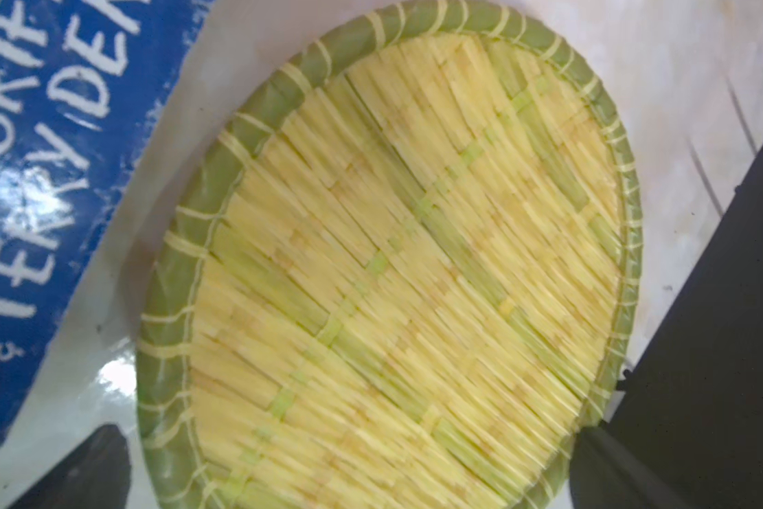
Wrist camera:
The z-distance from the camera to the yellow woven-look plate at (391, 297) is 15cm.
